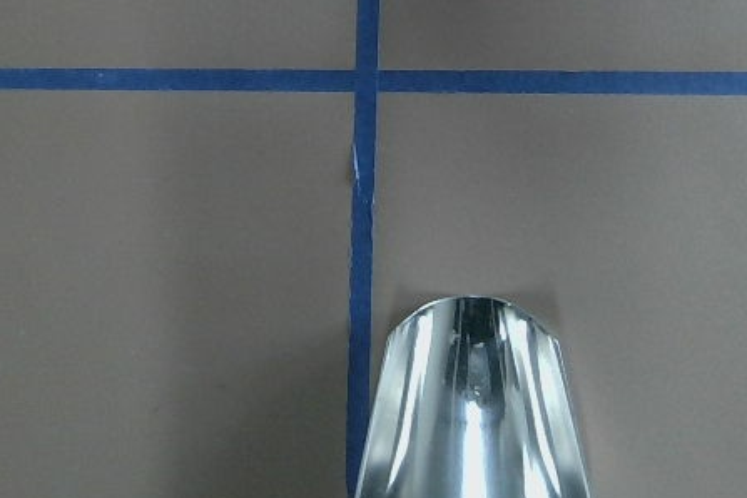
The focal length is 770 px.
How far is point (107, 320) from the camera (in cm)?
35.7
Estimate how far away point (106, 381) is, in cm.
35.6
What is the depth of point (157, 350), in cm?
35.4
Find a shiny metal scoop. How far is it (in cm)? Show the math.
Position in the image: (478, 406)
Edges: (370, 429), (575, 429)
Size in pixels = 575 - 370 = 205 px
Physical size: about 8.5 cm
Depth = focal length * physical size / size in pixels = 770 * 8.5 / 205 = 31.9 cm
